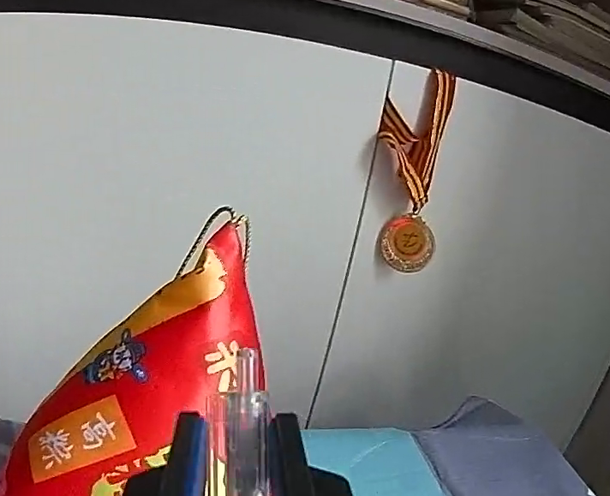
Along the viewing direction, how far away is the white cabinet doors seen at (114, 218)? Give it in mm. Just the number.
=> 516
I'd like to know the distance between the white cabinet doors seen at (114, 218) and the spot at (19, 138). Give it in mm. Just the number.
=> 131
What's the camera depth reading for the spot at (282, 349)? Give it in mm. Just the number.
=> 624
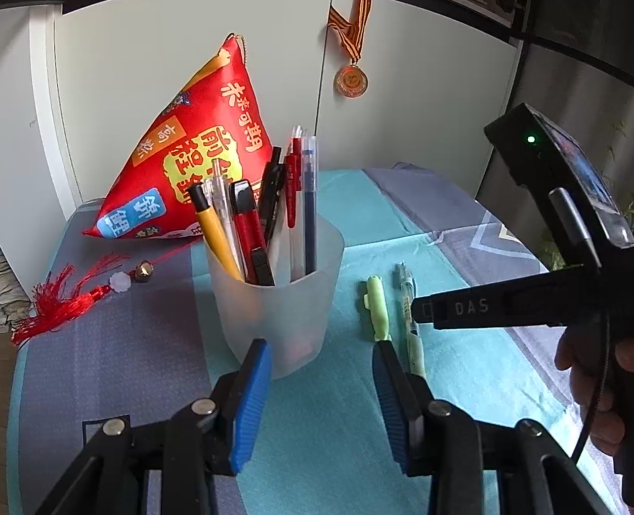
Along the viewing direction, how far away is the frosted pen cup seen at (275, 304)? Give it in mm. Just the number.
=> 145
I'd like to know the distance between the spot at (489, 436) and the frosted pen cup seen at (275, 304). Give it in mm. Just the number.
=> 108
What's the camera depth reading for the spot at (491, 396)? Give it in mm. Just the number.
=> 193
